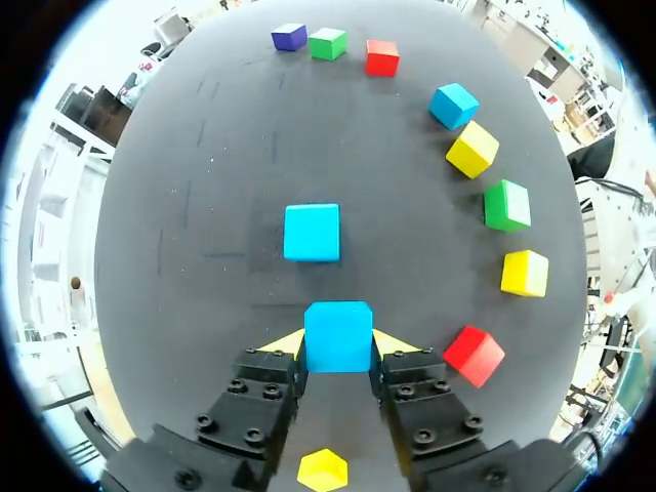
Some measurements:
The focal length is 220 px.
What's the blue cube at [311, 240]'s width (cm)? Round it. ~3 centimetres
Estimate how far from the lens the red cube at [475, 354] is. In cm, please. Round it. ~11 centimetres
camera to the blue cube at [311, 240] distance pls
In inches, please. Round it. ~5 inches
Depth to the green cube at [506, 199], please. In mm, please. ~117 millimetres
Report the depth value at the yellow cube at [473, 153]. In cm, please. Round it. ~12 centimetres
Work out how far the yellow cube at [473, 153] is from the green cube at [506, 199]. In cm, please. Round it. ~4 centimetres
